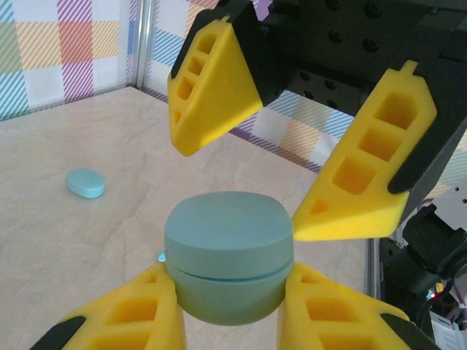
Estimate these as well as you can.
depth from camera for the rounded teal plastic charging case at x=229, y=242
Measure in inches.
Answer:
Roughly 2.8 in
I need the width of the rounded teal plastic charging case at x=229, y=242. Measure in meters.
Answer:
Roughly 0.035 m
